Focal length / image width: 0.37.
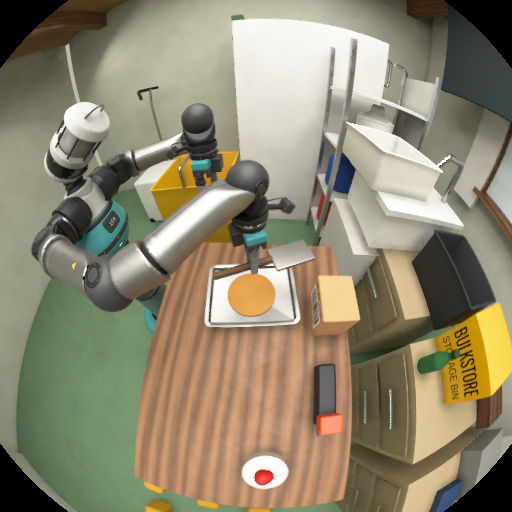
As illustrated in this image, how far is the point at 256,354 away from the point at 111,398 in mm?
1421

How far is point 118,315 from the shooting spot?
4.288ft

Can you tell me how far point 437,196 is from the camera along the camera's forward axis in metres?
0.677

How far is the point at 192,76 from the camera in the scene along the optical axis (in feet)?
4.472

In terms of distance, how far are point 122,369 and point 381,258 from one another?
1852 mm

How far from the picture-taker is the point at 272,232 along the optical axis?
1.853 meters

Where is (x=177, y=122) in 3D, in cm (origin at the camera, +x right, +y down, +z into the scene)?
(-96.9, -164.8, 182.1)

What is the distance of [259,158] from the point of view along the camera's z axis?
1.453 m

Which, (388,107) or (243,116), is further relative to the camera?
(388,107)

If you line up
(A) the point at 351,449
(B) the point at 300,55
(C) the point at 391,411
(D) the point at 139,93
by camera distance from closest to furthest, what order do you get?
(C) the point at 391,411 → (A) the point at 351,449 → (B) the point at 300,55 → (D) the point at 139,93

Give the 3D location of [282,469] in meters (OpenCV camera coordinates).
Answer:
(0.062, 0.498, 0.240)

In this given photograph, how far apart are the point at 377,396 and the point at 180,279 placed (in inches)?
39.15

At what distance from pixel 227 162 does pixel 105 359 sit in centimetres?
199.7

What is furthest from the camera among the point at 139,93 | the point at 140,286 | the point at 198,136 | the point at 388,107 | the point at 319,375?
the point at 388,107

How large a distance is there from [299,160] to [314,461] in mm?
1782

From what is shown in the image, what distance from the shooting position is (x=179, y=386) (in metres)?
0.413

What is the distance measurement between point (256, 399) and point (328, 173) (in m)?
1.373

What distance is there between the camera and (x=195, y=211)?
23.5 cm

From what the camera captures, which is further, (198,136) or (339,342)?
(339,342)

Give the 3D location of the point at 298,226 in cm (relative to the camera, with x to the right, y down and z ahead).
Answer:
(43.3, -30.1, 190.2)

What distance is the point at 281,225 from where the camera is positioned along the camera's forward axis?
191.3 centimetres

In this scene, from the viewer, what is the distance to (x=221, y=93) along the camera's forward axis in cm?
156.0

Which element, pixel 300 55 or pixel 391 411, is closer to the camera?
pixel 391 411
